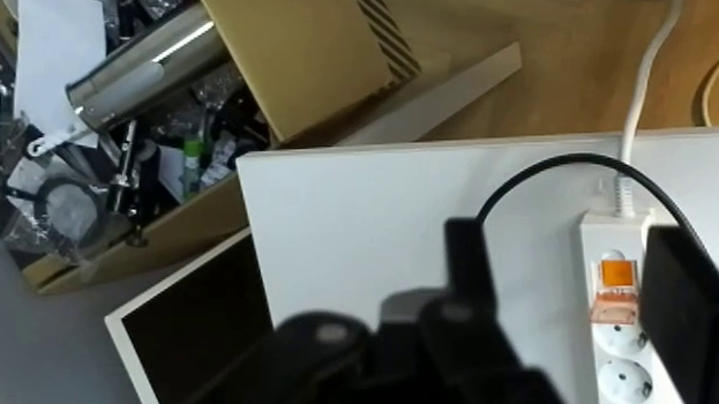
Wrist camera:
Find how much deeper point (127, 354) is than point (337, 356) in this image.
3.7 ft.
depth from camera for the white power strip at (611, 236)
2.0 ft.
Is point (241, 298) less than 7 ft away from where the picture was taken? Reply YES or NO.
YES.
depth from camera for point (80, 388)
4.3 ft.
